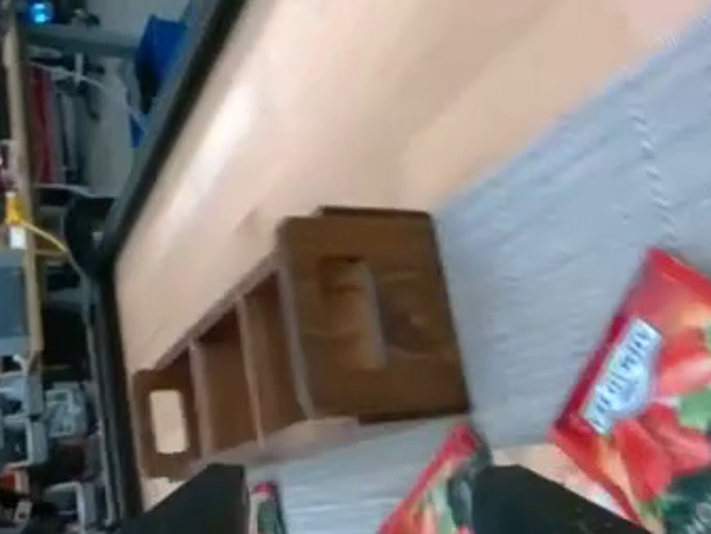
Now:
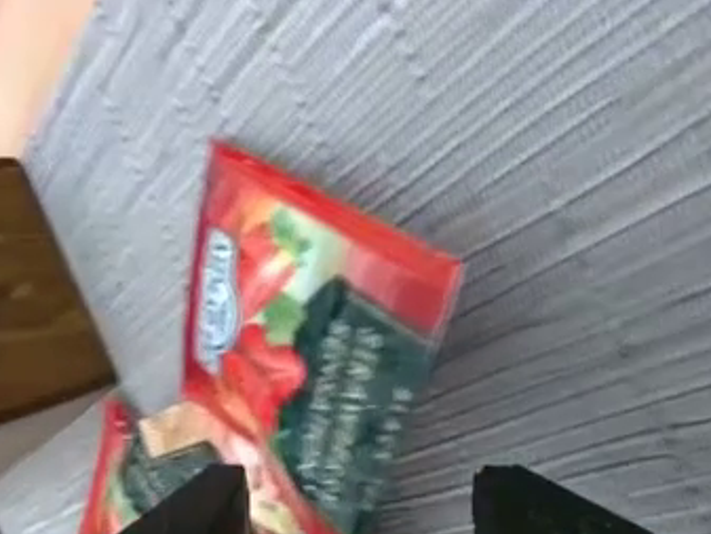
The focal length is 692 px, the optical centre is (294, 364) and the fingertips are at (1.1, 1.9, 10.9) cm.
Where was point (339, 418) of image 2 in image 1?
out of view
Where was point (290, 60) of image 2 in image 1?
out of view
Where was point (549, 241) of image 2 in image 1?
out of view
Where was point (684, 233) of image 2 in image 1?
out of view
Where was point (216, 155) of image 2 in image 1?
[653, 260]
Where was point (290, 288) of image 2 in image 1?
out of view
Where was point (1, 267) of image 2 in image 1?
[403, 297]
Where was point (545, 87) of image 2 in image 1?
out of view
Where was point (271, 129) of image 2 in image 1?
out of view
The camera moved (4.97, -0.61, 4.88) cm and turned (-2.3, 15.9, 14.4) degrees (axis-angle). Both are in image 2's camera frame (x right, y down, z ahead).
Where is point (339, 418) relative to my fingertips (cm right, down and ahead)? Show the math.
Match in image 1: out of view, so can't triangulate
Depth by eye: about 13.2 cm
Right of the camera = (x - centre x) * depth / focal length = (339 - 294) * 13.2 / 692 = 0.9 cm
Down from the camera = (y - centre y) * depth / focal length = (418 - 364) * 13.2 / 692 = 1.0 cm
Offset = (right, down, depth) - fingertips = (0.9, 1.0, 13.2) - (1.1, 1.9, 10.9) = (-0.2, -0.9, 2.3) cm
Would closing now pinch that exact spot? no
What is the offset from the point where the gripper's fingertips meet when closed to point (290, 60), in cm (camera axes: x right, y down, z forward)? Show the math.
Match in image 1: out of view, so can't triangulate
Depth by eye: about 13.4 cm
Right of the camera = (x - centre x) * depth / focal length = (290 - 294) * 13.4 / 692 = -0.1 cm
Down from the camera = (y - centre y) * depth / focal length = (60 - 364) * 13.4 / 692 = -5.9 cm
Offset = (right, down, depth) - fingertips = (-0.1, -5.9, 13.4) - (1.1, 1.9, 10.9) = (-1.2, -7.8, 2.5) cm
Would closing now pinch that exact spot? no
